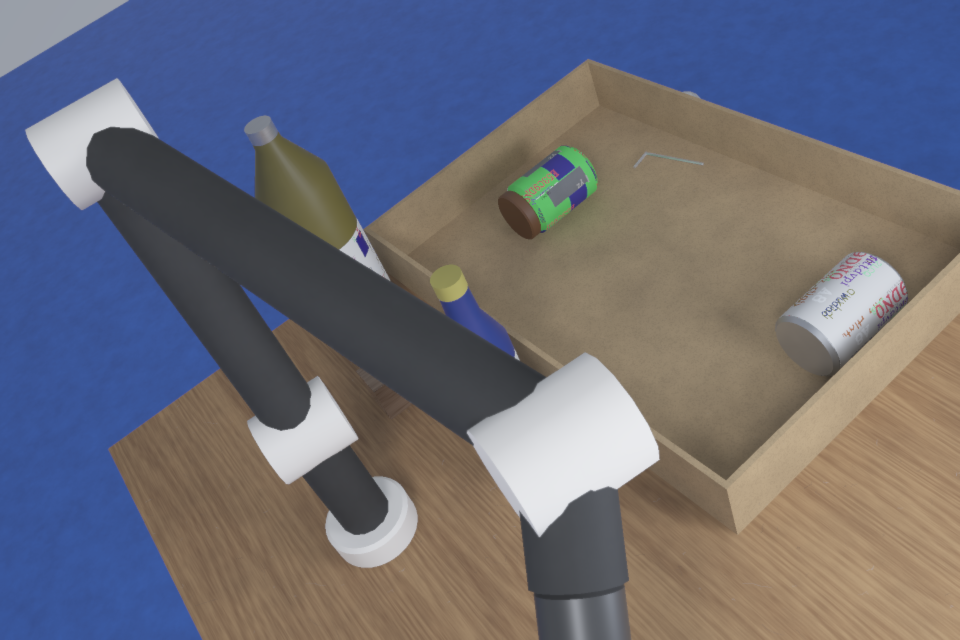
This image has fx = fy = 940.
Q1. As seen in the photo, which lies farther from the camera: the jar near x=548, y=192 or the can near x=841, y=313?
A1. jar

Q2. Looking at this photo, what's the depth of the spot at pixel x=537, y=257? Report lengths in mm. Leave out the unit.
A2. 1164

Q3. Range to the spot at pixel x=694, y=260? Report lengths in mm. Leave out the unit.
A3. 1076

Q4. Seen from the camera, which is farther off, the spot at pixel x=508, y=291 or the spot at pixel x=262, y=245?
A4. spot at pixel x=508, y=291

